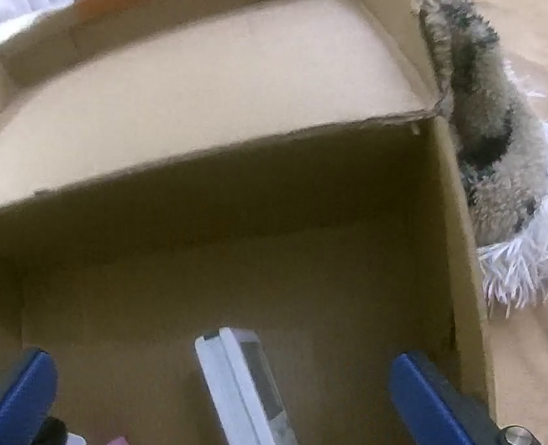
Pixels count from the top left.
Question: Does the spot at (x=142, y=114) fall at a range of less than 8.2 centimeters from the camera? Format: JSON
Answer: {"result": false}

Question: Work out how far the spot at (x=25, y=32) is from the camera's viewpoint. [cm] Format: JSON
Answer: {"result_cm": 25.7}

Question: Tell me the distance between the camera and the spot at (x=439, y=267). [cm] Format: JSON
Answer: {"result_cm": 15.1}

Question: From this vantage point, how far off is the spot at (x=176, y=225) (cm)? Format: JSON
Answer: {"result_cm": 20.1}

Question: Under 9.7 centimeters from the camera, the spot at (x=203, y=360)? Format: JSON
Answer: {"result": false}

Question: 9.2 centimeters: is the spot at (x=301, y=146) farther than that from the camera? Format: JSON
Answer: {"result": true}

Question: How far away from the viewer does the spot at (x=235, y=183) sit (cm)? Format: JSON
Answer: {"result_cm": 16.1}

